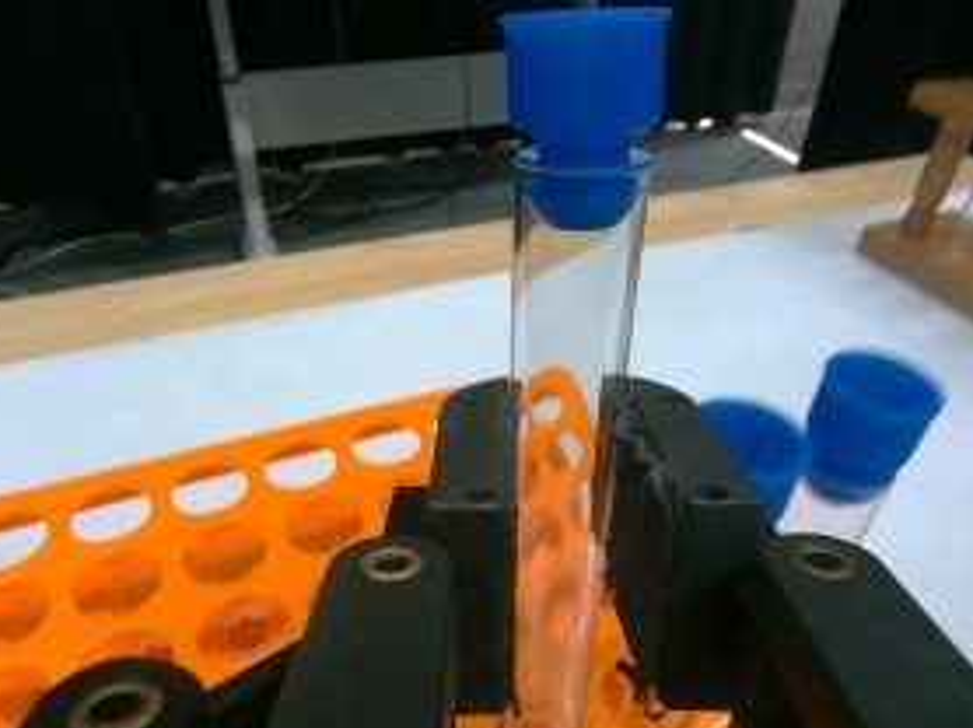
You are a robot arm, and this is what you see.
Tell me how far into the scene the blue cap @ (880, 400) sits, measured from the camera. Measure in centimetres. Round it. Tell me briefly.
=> Along the camera's viewing axis, the blue cap @ (880, 400) is 11 centimetres out.
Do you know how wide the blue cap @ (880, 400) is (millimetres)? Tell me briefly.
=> Side to side, the width of the blue cap @ (880, 400) is about 15 millimetres.
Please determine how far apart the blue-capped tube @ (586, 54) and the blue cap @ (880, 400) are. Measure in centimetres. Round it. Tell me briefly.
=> As the crow flies, the blue-capped tube @ (586, 54) to the blue cap @ (880, 400) is 7 centimetres.
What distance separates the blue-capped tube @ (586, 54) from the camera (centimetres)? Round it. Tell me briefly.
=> The blue-capped tube @ (586, 54) appears at a camera distance of 6 centimetres.
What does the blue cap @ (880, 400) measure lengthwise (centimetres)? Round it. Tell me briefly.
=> Lengthwise, the blue cap @ (880, 400) comes in at around 2 centimetres.
